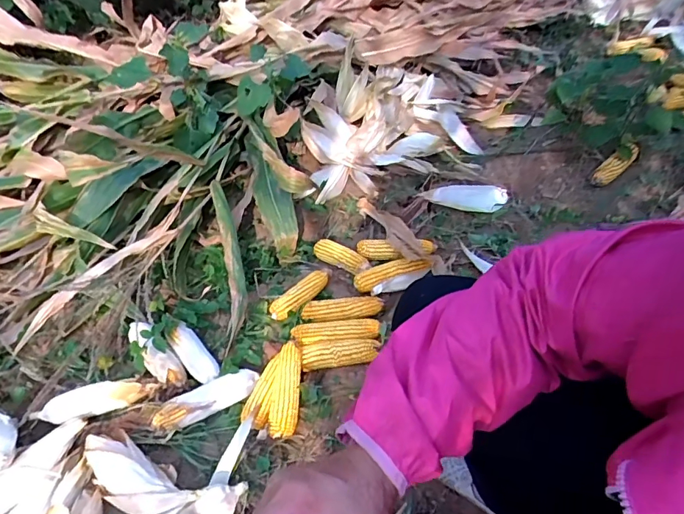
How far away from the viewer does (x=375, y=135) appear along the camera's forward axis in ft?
4.193

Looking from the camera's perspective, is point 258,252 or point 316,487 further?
point 258,252

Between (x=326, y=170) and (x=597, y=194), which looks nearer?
(x=597, y=194)

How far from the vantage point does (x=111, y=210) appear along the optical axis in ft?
3.855

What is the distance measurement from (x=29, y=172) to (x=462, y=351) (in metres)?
1.290

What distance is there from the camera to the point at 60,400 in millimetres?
904

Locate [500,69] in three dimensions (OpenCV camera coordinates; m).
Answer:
(0.581, -0.686, 1.663)

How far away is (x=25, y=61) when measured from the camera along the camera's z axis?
1436 mm

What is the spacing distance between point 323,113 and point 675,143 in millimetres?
966

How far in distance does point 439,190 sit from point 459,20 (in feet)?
2.853

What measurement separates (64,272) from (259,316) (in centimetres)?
50.5

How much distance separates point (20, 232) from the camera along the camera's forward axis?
44.34 inches

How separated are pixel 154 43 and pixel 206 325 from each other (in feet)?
3.149

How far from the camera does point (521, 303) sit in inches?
13.80

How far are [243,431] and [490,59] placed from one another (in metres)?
1.474

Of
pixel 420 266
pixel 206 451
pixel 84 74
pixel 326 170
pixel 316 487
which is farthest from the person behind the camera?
pixel 84 74

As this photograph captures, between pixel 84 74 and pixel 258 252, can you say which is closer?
pixel 258 252

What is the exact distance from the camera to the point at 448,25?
1.647 metres

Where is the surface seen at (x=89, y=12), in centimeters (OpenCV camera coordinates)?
(-103.5, -99.9, 185.9)

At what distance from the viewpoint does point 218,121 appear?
54.59 inches

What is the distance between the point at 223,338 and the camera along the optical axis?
0.987m

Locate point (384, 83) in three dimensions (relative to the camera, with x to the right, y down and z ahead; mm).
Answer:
(123, -502, 1315)

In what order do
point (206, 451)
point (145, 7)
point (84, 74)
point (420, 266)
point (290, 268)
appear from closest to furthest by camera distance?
point (206, 451) < point (420, 266) < point (290, 268) < point (84, 74) < point (145, 7)
